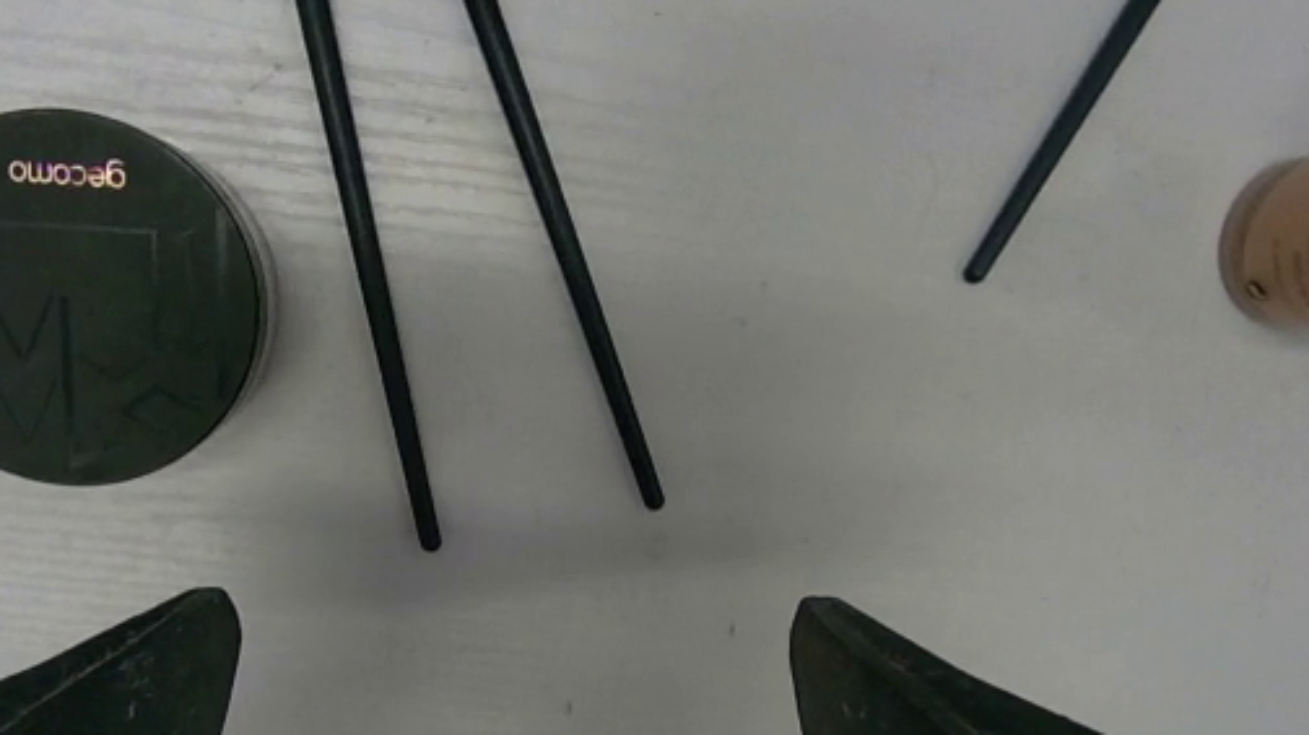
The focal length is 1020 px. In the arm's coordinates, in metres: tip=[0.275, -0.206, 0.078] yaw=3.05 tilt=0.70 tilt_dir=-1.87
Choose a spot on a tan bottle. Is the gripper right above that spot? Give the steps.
Tan bottle: at (1307, 229)
Spot straight below the gripper: (473, 521)
Gap right in the image: about 0.161 m
Gap up in the image: about 0.060 m
Image right, in the arm's axes = (cos(yaw), sin(yaw)) = (cos(3.05), sin(3.05)) = (-0.996, 0.091)
Image up, in the arm's axes = (-sin(yaw), cos(yaw)) = (-0.091, -0.996)
Move = gap right * image right + gap up * image up = 0.161 * (-0.996, 0.091) + 0.060 * (-0.091, -0.996) = (-0.166, -0.045) m
Target = tip + move = (0.275, -0.206) + (-0.166, -0.045) = (0.109, -0.251) m
Length of the move = sqrt((-0.166)^2 + (-0.045)^2) = 0.172 m
Lined up (within 0.02 m)? 0.172 >= 0.02, so no
